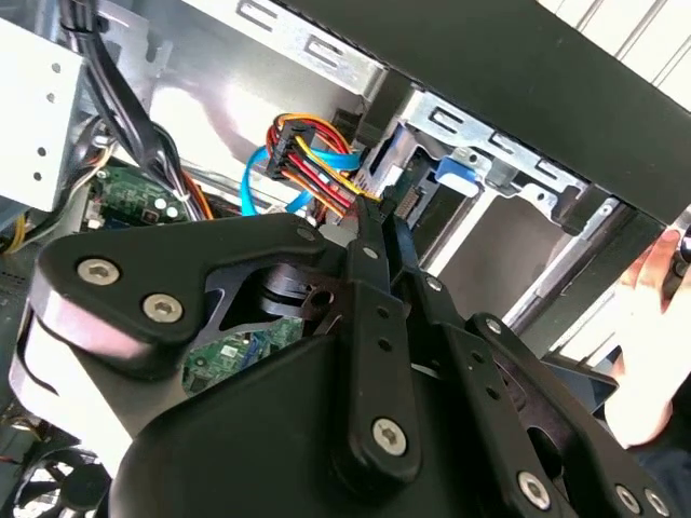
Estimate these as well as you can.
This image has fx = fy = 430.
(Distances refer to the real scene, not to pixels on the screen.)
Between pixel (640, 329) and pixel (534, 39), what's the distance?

15.1 in

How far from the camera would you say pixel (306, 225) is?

4.7 in

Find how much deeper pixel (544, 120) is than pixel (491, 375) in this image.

2.2 in

